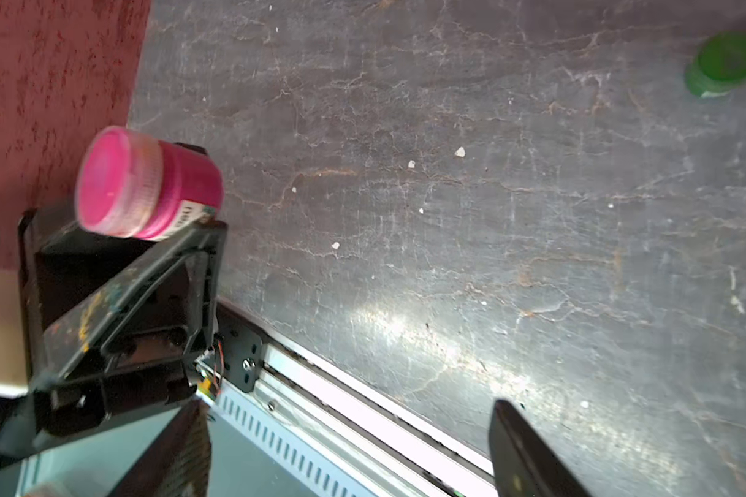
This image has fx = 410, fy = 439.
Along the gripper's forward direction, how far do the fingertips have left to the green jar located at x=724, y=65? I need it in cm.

Roughly 21.2 cm

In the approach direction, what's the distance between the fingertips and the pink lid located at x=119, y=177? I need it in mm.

Roughly 51 mm

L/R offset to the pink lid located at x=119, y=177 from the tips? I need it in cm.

Left: 7.1 cm

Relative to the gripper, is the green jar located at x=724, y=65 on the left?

No

